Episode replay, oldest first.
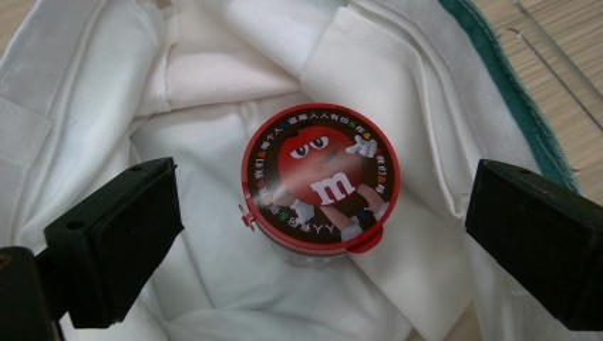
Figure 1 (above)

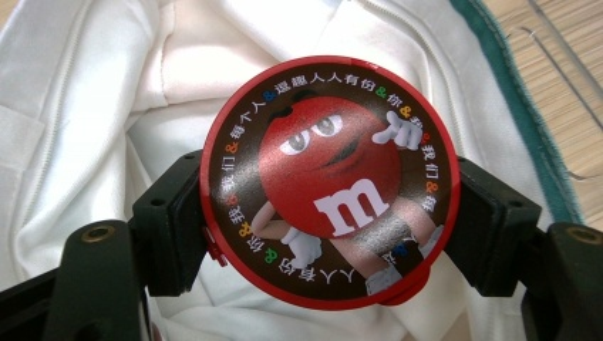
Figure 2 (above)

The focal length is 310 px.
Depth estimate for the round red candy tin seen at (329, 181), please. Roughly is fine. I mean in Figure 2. Around 8 centimeters
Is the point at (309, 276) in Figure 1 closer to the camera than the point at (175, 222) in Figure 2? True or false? False
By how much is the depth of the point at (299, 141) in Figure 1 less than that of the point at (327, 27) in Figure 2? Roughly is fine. 4 centimeters
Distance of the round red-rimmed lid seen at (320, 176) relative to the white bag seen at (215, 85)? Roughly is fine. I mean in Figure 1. Around 12 centimeters
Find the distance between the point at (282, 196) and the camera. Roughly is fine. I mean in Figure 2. Around 8 centimeters
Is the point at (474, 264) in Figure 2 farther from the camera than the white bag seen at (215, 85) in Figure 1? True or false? False
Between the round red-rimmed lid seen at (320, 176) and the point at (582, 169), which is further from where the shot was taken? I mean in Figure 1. The point at (582, 169)
